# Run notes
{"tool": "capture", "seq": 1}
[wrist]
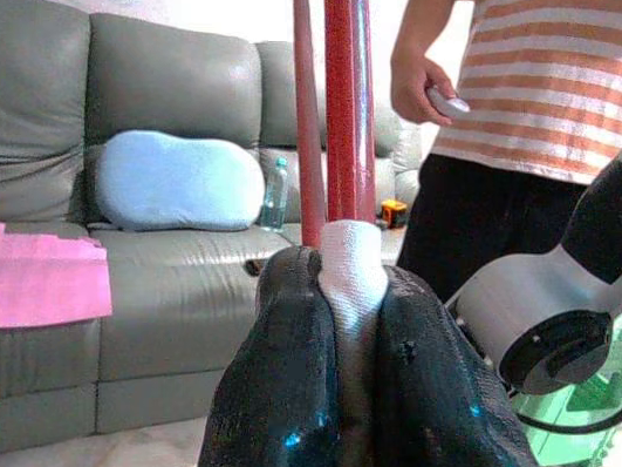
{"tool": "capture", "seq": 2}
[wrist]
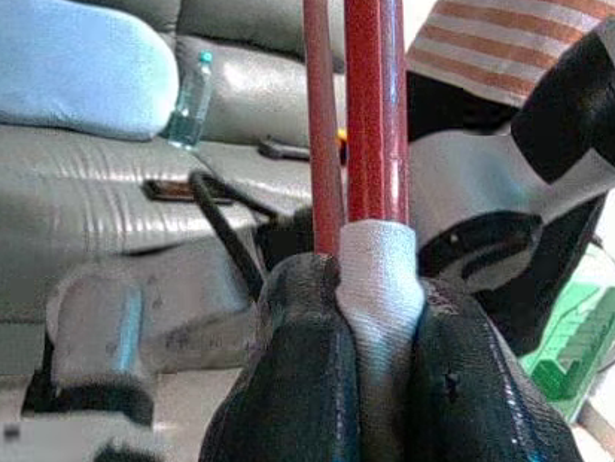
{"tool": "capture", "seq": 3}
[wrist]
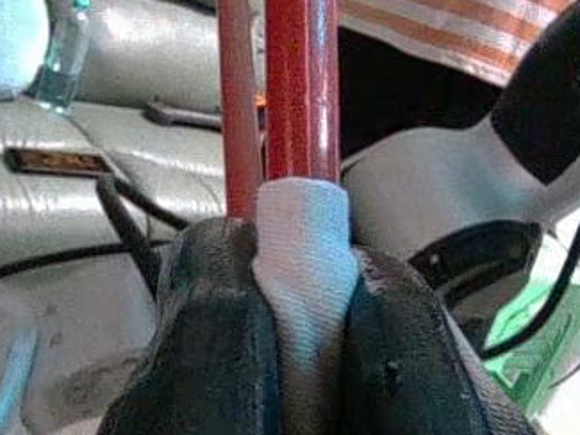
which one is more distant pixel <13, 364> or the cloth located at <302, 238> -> Pixel <13, 364>.
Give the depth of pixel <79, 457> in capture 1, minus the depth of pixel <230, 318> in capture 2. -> 73.9 centimeters.
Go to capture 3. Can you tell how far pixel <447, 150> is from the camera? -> Around 28.5 centimeters.
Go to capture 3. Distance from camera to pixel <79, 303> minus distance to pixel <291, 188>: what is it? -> Around 21.8 centimeters.
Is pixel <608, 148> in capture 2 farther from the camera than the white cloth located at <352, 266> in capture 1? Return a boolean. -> True
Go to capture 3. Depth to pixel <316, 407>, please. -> Around 7.3 centimeters.
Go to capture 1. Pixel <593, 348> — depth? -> Around 26.6 centimeters.
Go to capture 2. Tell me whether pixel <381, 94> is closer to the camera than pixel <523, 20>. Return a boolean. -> True
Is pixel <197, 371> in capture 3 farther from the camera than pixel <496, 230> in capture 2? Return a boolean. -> False
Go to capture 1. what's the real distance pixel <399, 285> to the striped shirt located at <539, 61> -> Around 75.3 centimeters.
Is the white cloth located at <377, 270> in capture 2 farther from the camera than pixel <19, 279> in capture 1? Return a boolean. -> False
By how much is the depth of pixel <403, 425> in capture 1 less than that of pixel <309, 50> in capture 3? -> 4.0 centimeters.
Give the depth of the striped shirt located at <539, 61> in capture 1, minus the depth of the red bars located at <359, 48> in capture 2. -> 62.0 centimeters.
